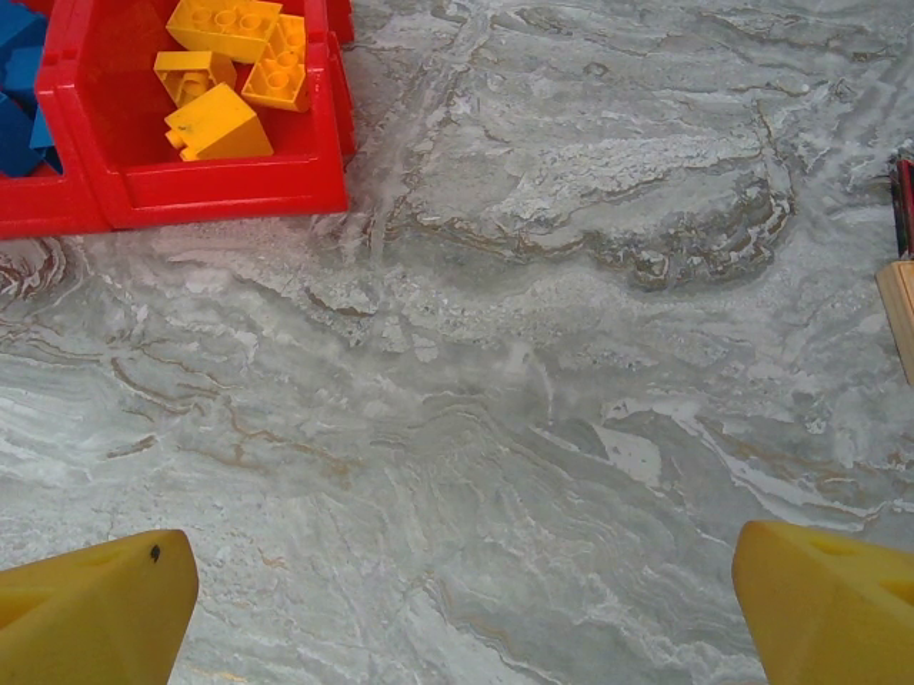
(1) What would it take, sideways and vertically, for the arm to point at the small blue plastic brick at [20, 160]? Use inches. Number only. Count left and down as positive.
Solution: (9.7, -1.3)
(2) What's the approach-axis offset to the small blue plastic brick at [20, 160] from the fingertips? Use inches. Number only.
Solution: 10.0
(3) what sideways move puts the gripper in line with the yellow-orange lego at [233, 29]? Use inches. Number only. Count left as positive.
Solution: 5.3
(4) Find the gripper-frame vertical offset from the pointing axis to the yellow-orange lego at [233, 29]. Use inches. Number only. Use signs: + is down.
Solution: -4.0
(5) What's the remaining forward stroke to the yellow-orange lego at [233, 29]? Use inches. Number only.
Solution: 12.3
